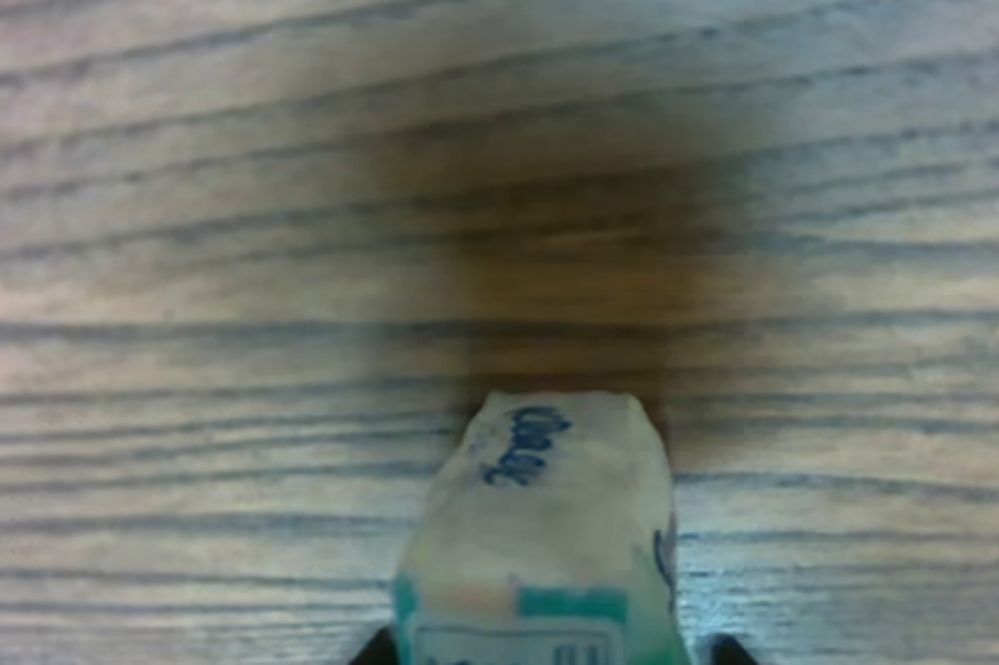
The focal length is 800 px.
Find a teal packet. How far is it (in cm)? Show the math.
Pixel: (546, 663)
Edges: (396, 608), (671, 608)
Size in the image = 671 - 396 = 275 px
Actual size ≈ 2.6 cm
Distance from the camera = focal length * actual size / size in the image = 800 * 2.6 / 275 = 7.6 cm
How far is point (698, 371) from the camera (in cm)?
11.4
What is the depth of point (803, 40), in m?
0.100
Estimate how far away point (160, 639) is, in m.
0.130
